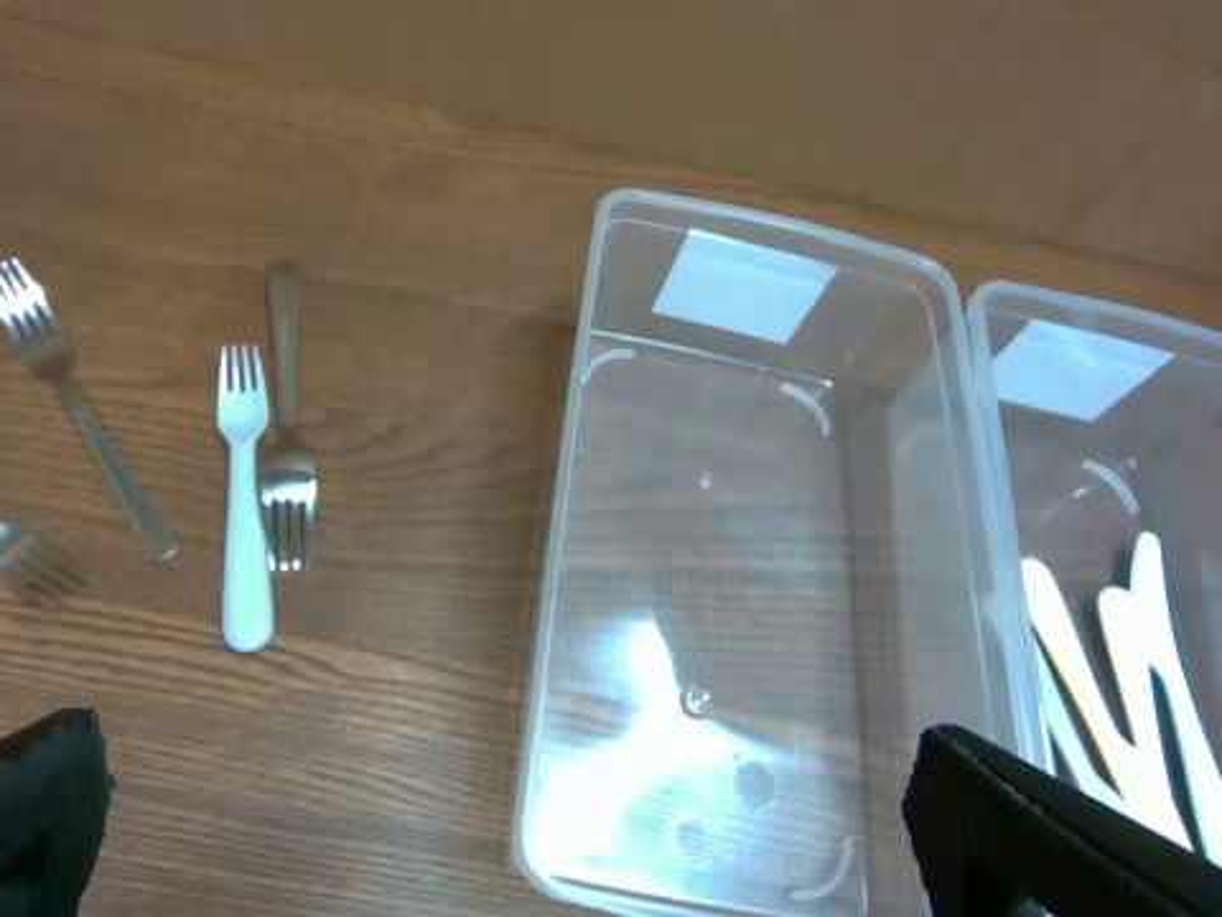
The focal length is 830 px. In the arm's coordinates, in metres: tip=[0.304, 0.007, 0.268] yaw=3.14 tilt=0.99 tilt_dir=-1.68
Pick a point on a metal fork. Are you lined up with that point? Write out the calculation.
Metal fork: pixel (42, 342)
Going straight down, the gripper lands at: (393, 884)
Error right in the picture ≈ -0.198 m
Error up in the picture ≈ 0.244 m
Picture right, in the arm's axes = (cos(yaw), sin(yaw)) = (cos(3.14), sin(3.14)) = (-1.000, 0.002)
Picture up, in the arm's axes = (-sin(yaw), cos(yaw)) = (-0.002, -1.000)
Move = error right × picture right + error up × picture up = -0.198 × (-1.000, 0.002) + 0.244 × (-0.002, -1.000) = (0.198, -0.244) m
Target = tip + move = (0.304, 0.007) + (0.198, -0.244) = (0.502, -0.237) m
Length of the move = √(0.198² + (-0.244)²) = 0.314 m
Lined up (within 0.02 m)? 0.314 ≥ 0.02, so no
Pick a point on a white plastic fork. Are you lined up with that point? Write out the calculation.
White plastic fork: pixel (240, 396)
Going straight down, the gripper lands at: (393, 884)
Error right in the picture ≈ -0.094 m
Error up in the picture ≈ 0.221 m
Picture right, in the arm's axes = (cos(yaw), sin(yaw)) = (cos(3.14), sin(3.14)) = (-1.000, 0.002)
Picture up, in the arm's axes = (-sin(yaw), cos(yaw)) = (-0.002, -1.000)
Move = error right × picture right + error up × picture up = -0.094 × (-1.000, 0.002) + 0.221 × (-0.002, -1.000) = (0.094, -0.221) m
Target = tip + move = (0.304, 0.007) + (0.094, -0.221) = (0.398, -0.214) m
Length of the move = √(0.094² + (-0.221)²) = 0.240 m
Lined up (within 0.02 m)? 0.240 ≥ 0.02, so no
